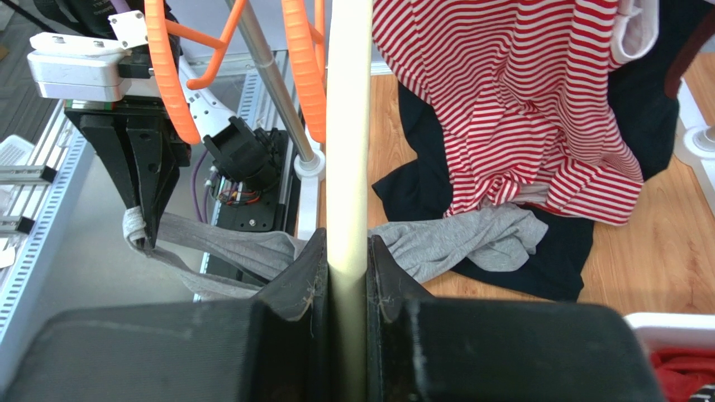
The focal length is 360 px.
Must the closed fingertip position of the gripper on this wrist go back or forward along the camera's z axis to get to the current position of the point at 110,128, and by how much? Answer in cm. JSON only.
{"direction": "forward", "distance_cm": 10.9}

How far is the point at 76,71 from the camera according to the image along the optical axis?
0.670ft

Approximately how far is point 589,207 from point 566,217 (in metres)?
0.03

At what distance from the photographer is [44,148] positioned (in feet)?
2.54

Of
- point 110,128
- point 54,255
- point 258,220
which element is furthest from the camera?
point 54,255

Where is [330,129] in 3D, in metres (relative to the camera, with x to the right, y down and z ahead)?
(-0.006, -0.020, 0.100)

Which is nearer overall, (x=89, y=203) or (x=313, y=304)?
(x=313, y=304)

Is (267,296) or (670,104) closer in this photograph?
(267,296)

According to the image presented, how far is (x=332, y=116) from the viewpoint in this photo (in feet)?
0.33

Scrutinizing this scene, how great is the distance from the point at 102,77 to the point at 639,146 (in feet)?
1.71

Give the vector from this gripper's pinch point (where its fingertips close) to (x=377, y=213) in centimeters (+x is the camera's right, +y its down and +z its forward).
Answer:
(4.1, 0.4, 44.1)

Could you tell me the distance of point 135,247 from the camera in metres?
0.31

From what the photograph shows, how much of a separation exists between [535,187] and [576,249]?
102mm

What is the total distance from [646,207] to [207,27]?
83.4cm

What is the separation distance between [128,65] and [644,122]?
481 mm

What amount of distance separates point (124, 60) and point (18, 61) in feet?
9.64

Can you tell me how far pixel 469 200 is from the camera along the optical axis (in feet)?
1.72

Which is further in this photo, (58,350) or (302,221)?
(302,221)

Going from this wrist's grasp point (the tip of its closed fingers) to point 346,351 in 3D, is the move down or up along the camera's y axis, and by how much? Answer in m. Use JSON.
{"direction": "down", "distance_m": 0.024}

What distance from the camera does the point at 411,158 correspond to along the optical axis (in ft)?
2.04

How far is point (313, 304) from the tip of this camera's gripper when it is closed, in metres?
0.07

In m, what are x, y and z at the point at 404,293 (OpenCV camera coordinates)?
(0.012, 0.022, 0.085)

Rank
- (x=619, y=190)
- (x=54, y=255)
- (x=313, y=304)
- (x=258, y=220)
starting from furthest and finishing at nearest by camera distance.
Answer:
(x=54, y=255)
(x=258, y=220)
(x=619, y=190)
(x=313, y=304)

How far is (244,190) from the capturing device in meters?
0.63

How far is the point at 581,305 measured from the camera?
0.112ft

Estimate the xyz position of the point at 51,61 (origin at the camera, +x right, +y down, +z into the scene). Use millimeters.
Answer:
(-167, -77, 197)

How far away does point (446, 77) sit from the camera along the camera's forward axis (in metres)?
0.48
